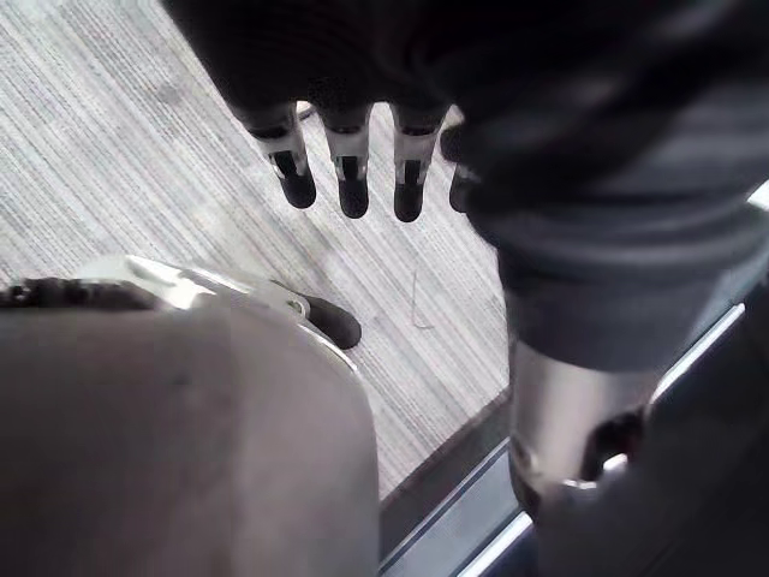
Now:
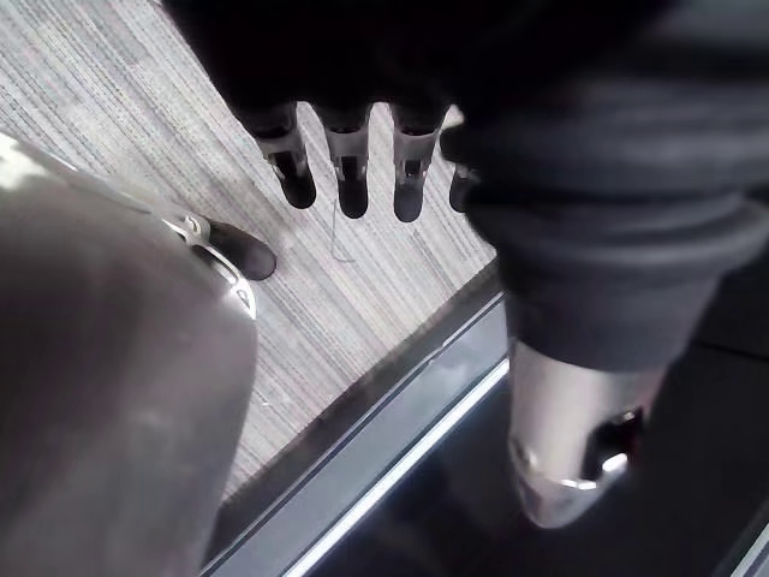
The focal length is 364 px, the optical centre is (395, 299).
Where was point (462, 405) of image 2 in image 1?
hidden
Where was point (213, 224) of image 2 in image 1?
[309, 300]
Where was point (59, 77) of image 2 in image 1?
[188, 183]
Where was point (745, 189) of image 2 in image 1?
on the gripper
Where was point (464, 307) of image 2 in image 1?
hidden
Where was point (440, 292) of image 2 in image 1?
hidden
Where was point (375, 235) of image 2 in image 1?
[453, 301]
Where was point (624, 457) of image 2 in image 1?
on the gripper
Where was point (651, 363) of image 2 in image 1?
on the gripper
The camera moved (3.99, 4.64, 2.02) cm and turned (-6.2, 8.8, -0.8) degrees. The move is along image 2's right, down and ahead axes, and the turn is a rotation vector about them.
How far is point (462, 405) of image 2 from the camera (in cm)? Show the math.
Same point in image 1: hidden, so can't triangulate
Depth ≈ 56.8 cm
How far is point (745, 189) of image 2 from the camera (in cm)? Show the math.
Same point in image 1: it moves with the camera, so can't triangulate
Depth ≈ 5.3 cm
